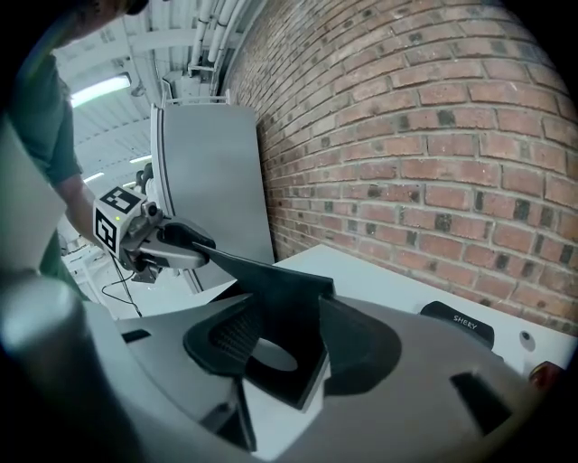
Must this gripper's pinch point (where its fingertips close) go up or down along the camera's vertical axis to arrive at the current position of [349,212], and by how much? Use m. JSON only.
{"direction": "up", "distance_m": 0.104}

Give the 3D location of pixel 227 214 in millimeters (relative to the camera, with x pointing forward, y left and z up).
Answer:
(684, 344, 67)

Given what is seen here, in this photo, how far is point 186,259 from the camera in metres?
0.158

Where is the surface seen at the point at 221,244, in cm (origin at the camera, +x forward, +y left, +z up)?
(69.4, 38.2, -9.5)

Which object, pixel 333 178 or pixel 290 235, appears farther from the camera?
pixel 290 235

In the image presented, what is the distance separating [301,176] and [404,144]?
0.415 meters

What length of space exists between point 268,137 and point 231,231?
58.7 centimetres

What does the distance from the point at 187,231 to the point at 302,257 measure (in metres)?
0.391

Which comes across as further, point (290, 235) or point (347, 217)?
point (290, 235)

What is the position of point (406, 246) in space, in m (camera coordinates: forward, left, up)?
(0.304, -0.314, -0.052)

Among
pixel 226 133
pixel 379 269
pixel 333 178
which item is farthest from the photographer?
pixel 226 133

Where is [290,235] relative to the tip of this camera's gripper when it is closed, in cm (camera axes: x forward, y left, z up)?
(69.6, 0.0, 0.4)

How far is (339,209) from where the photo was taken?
0.469m

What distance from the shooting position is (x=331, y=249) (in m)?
0.540

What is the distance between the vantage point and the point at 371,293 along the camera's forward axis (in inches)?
11.39

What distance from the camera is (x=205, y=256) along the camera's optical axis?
6.97 inches

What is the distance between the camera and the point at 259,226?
0.808m

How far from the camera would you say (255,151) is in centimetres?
69.9

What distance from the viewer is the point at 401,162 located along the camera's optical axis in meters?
0.264

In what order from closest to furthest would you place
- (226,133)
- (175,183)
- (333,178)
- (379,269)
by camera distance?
(379,269)
(333,178)
(175,183)
(226,133)

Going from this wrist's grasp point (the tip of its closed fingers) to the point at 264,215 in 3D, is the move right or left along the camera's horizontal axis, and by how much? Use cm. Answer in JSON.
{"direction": "left", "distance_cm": 15.9}

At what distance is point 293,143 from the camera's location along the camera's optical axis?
562mm

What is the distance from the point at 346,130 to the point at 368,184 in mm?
185

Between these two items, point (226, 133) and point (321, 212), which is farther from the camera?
point (226, 133)

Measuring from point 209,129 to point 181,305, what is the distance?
0.758m

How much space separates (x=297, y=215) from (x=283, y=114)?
518 mm

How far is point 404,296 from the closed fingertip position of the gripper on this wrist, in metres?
0.337
